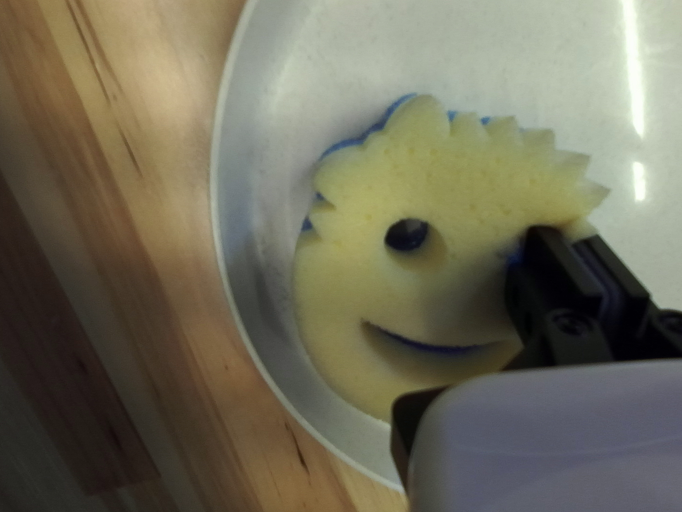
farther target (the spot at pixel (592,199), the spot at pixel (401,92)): spot at pixel (401,92)
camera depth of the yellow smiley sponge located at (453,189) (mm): 141
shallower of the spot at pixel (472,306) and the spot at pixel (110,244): spot at pixel (472,306)
